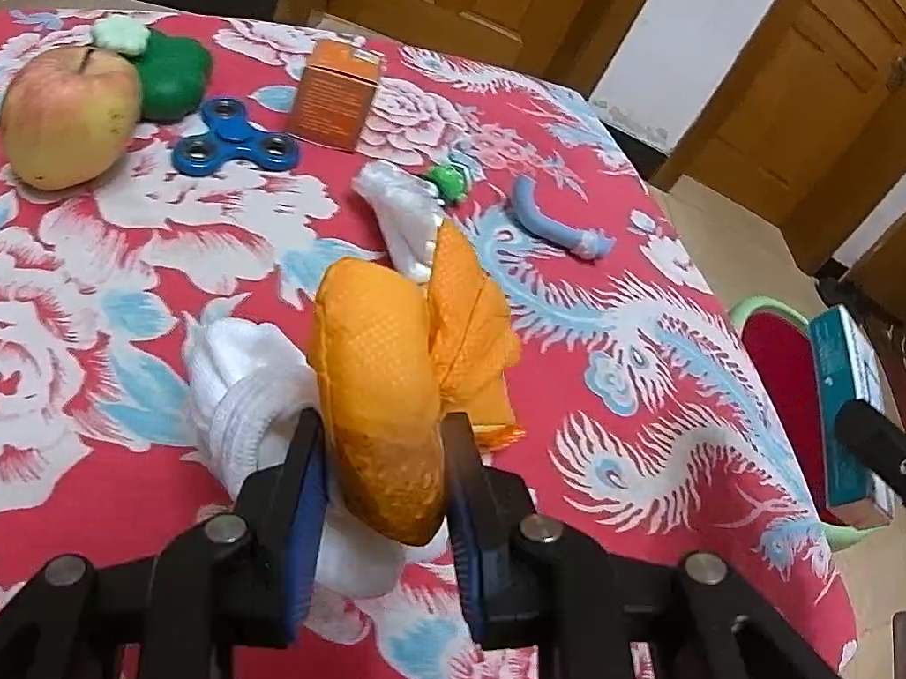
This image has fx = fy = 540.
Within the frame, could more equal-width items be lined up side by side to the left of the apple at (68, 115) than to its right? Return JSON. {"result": "no"}
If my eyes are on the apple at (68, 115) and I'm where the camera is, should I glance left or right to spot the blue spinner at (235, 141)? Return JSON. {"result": "right"}
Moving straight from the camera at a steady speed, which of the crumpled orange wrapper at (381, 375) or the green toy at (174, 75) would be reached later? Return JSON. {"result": "the green toy"}
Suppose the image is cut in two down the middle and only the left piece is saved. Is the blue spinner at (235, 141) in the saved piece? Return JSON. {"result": "yes"}
